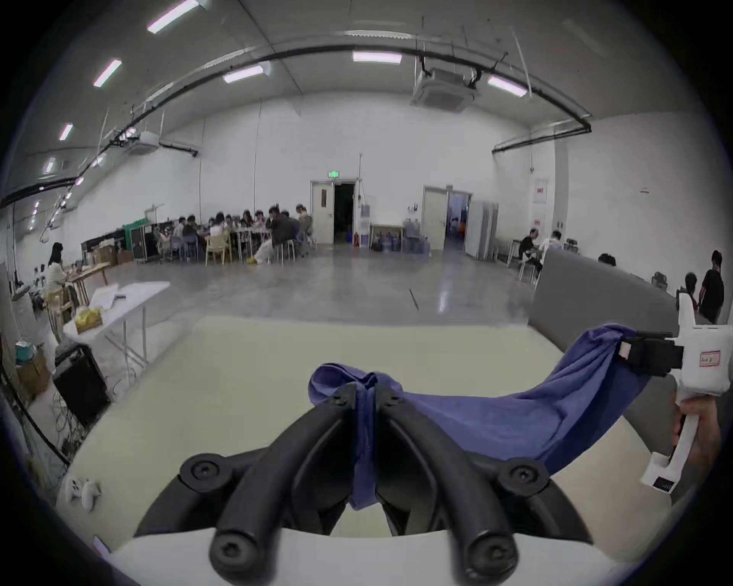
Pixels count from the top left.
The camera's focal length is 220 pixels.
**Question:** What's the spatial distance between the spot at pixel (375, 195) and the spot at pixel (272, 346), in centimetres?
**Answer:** approx. 639.9cm

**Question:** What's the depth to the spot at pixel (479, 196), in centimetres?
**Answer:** approx. 625.3cm

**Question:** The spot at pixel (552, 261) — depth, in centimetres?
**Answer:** approx. 90.4cm

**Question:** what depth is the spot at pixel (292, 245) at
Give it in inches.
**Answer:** approx. 185.1in

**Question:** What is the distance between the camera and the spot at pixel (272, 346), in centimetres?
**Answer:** approx. 87.0cm

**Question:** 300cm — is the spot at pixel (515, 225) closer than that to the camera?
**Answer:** nope

